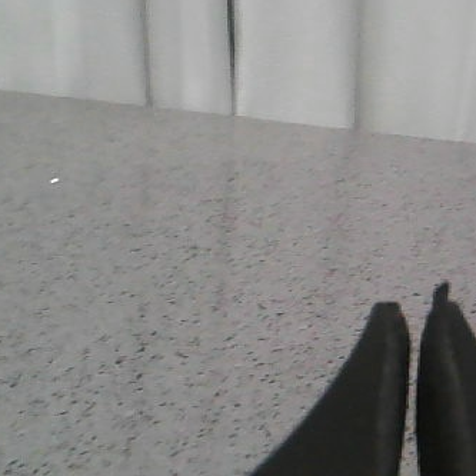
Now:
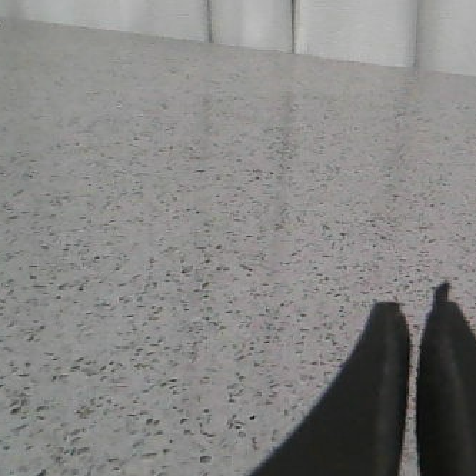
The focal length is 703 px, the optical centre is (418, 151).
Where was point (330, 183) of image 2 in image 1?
[271, 258]
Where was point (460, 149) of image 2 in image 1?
[400, 216]
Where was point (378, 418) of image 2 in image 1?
on the gripper
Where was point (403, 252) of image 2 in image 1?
[343, 330]
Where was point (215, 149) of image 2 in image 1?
[153, 224]
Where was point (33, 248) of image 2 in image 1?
out of view
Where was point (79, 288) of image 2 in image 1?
[13, 384]
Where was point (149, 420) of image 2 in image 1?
out of view
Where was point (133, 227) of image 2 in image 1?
[69, 315]
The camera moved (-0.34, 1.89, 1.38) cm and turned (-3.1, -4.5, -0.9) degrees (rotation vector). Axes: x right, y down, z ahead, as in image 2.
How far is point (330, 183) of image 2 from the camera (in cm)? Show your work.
Match in image 1: (271, 258)
Lens distortion: small
With the camera's turn undone = (271, 258) rotated by (3.1, 4.5, 0.9) degrees = (327, 216)
Shift in y = 216 - 183 = 33 px
Pixels from centre = 216 - 151 = 65 px
Depth = (focal length * move down - pixels from centre * move ahead) / shift = (703 * 1.89 - 65 * 1.38) / 33 = (1328.67 - 89.7) / 33 = 1238.97 / 33 = 37.5 cm
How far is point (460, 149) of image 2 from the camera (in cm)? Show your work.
Match in image 1: (400, 216)
Lens distortion: small
With the camera's turn undone = (400, 216) rotated by (3.1, 4.5, 0.9) degrees = (455, 178)
Shift in y = 178 - 149 = 29 px
Pixels from centre = 178 - 151 = 27 px
Depth = (focal length * move down - pixels from centre * move ahead) / shift = (703 * 1.89 - 27 * 1.38) / 29 = (1328.67 - 37.26) / 29 = 1291.41 / 29 = 44.5 cm
